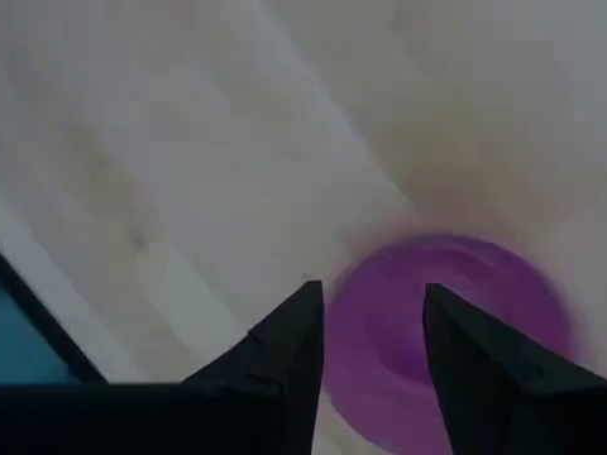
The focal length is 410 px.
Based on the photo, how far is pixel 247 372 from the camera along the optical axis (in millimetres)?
62

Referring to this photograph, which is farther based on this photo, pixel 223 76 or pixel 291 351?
pixel 223 76

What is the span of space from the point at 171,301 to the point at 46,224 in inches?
4.07

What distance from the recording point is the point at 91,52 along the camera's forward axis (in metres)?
0.251

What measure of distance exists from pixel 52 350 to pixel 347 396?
0.729 feet

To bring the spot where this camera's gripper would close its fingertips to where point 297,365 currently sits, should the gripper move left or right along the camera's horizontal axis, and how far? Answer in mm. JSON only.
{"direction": "left", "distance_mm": 20}

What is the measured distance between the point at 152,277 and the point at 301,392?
0.228m

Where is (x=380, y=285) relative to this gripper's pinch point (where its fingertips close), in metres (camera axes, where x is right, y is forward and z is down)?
(0.025, 0.124, 0.014)

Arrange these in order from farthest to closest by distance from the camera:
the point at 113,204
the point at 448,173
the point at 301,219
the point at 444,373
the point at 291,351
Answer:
1. the point at 113,204
2. the point at 301,219
3. the point at 448,173
4. the point at 444,373
5. the point at 291,351

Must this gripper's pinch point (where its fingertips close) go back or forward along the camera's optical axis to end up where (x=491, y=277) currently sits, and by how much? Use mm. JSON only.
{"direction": "forward", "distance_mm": 101}

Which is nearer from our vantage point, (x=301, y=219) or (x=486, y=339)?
(x=486, y=339)

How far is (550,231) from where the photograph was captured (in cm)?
19.9

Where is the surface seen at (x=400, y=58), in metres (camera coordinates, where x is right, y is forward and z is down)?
(0.048, 0.202, -0.084)

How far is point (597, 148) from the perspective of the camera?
0.184 metres

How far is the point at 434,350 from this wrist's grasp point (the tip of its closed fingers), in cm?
2.0

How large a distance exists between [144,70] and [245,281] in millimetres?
137

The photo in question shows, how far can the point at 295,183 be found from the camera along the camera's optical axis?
0.234 meters

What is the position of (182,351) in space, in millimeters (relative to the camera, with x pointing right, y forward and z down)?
(-82, 287, 85)

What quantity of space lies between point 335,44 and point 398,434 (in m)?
0.232

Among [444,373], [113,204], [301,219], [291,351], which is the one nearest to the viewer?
[291,351]

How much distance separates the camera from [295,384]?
0.224 ft

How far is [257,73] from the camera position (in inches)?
8.85

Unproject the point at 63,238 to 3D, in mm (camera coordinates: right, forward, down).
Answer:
(-163, 292, 7)

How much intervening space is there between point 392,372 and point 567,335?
9.8cm

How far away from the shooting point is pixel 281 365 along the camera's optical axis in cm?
6.4

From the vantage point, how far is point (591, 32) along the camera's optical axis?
0.573 ft
